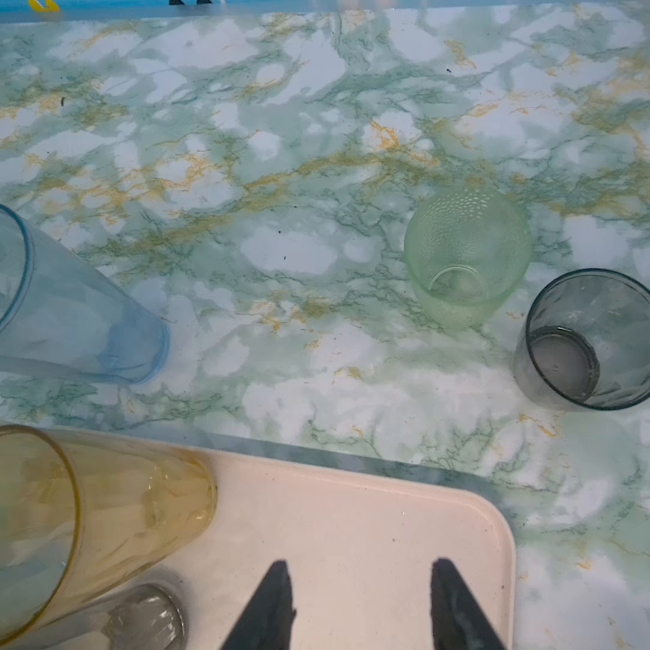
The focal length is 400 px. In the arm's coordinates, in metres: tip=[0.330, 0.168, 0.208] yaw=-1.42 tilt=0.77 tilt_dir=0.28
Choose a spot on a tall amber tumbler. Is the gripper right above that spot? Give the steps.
Tall amber tumbler: pixel (83, 505)
Spot straight below the gripper: (386, 520)
Error right in the picture ≈ -0.119 m
Error up in the picture ≈ 0.013 m
Picture right, in the arm's axes = (cos(yaw), sin(yaw)) = (cos(-1.42), sin(-1.42)) = (0.150, -0.989)
Picture up, in the arm's axes = (-sin(yaw), cos(yaw)) = (0.989, 0.150)
Move = error right × picture right + error up × picture up = -0.119 × (0.150, -0.989) + 0.013 × (0.989, 0.150) = (-0.005, 0.120) m
Goal = tip + move = (0.330, 0.168) + (-0.005, 0.120) = (0.325, 0.288) m
Length of the move = √((-0.005)² + 0.120²) = 0.120 m
Lined up (within 0.02 m)? 0.120 ≥ 0.02, so no
